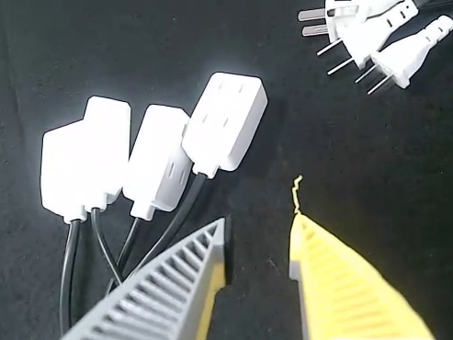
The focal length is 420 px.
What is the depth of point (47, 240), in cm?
23.1
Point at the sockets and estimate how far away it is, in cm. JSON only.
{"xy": [153, 161], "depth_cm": 20.4}
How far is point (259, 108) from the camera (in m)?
0.22
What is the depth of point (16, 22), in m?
0.33
